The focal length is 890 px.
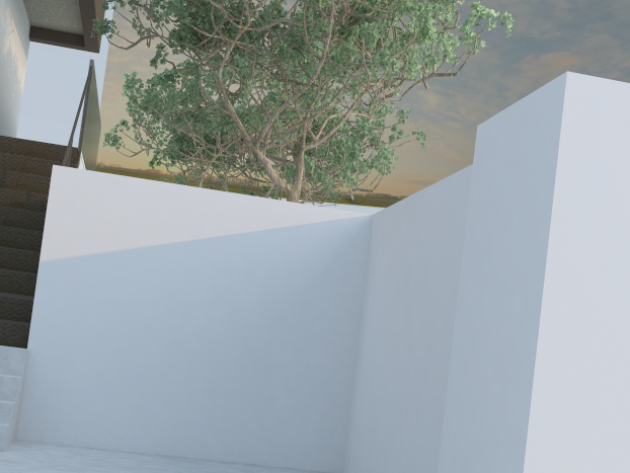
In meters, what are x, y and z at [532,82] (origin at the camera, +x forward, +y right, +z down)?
(20.82, 4.92, -3.46)

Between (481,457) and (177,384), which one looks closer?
(481,457)

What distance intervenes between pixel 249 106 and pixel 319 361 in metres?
4.72

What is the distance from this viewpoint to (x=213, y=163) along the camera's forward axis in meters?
16.2

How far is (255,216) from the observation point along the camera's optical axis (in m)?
7.60

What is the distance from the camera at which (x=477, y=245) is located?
4.51m

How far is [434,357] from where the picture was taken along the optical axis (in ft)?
18.8

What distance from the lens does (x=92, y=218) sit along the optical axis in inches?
288

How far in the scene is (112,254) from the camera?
7312 mm

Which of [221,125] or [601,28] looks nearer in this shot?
[221,125]

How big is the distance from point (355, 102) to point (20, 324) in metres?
3.94

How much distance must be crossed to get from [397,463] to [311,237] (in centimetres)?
230

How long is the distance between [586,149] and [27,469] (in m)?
3.93

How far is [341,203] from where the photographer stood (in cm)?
2143

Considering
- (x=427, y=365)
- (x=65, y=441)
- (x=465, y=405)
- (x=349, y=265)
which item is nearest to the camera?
(x=465, y=405)

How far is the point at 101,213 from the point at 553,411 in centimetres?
466

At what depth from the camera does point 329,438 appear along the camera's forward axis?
7512 millimetres

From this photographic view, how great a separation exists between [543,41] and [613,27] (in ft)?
4.92

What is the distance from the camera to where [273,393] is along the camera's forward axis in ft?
24.5

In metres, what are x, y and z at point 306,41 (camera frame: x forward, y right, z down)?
(9.28, -0.09, -1.97)

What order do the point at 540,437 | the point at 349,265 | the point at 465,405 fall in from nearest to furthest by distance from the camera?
the point at 540,437
the point at 465,405
the point at 349,265

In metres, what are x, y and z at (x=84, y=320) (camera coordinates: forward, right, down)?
(7.20, -1.88, 0.68)
